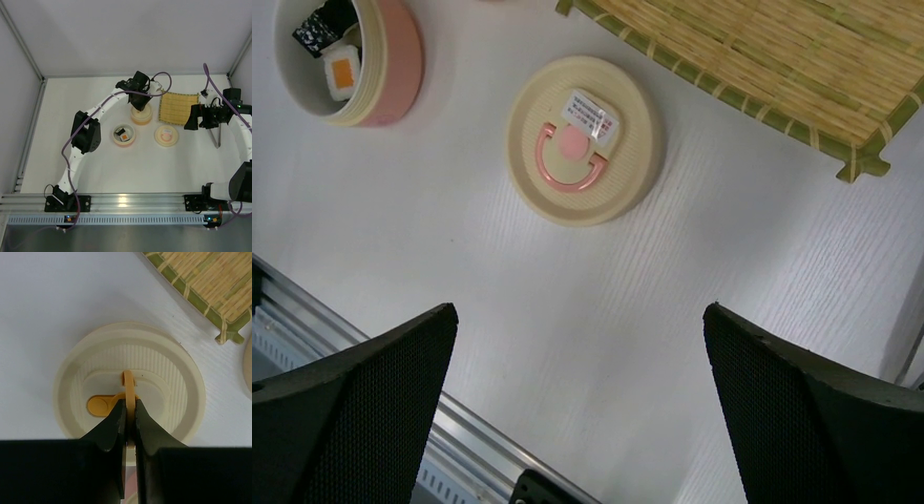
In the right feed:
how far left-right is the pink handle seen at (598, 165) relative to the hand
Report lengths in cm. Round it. right by 1
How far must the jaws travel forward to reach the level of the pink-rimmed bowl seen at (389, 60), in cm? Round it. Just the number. 23
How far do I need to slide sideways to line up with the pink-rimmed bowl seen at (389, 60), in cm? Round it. left by 15
